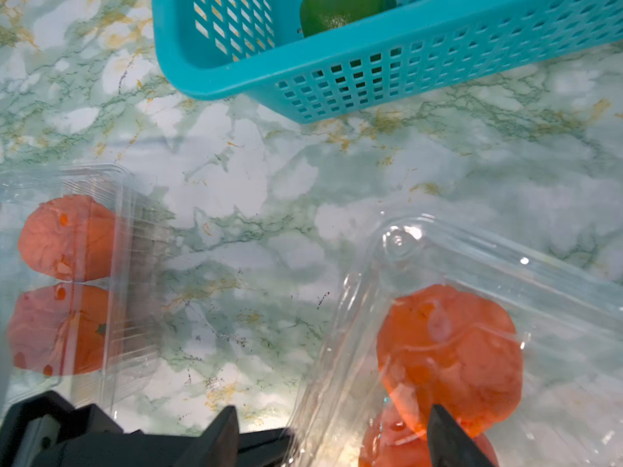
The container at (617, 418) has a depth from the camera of 0.180 m.
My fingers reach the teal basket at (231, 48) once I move 0.061 m to the left, 0.115 m up and 0.158 m forward.
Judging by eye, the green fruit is 0.187 m from the camera.
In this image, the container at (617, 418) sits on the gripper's right.
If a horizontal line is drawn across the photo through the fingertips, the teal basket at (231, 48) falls above it.
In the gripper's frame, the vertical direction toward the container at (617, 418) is down.
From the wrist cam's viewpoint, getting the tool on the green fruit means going up.
